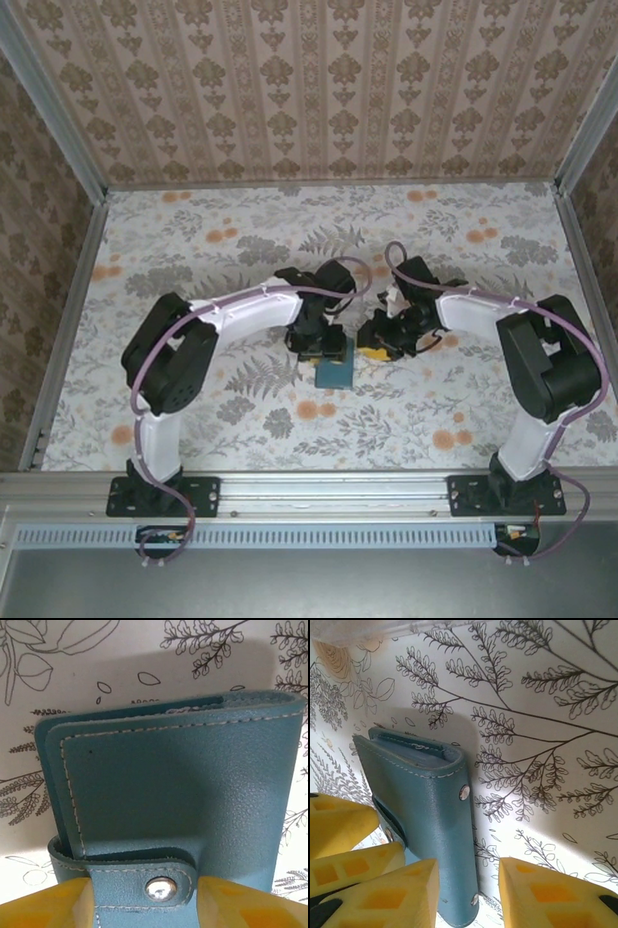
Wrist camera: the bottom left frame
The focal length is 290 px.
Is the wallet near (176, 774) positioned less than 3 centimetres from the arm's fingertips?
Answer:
nope
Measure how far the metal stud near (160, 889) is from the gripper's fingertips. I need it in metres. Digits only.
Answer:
0.005
